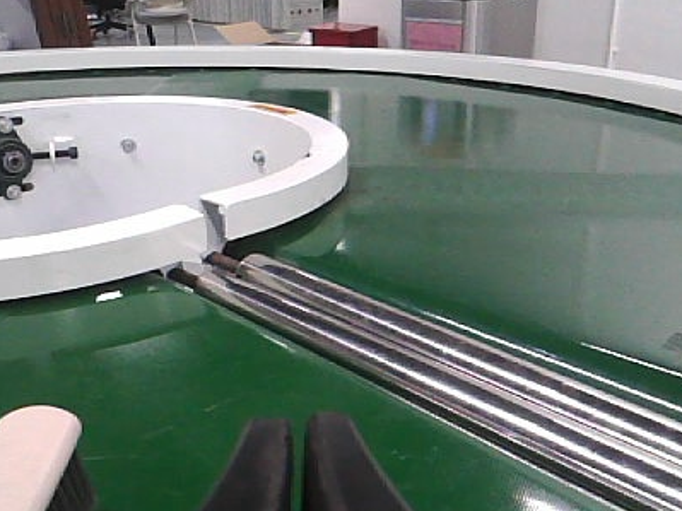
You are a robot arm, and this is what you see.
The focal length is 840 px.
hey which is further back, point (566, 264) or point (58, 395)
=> point (566, 264)
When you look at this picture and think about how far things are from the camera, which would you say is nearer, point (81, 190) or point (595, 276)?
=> point (595, 276)
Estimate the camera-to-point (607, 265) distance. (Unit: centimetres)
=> about 67.1 cm
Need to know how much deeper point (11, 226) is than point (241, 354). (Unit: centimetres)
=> about 58.3 cm
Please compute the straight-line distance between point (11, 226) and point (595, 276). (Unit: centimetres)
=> about 77.5 cm
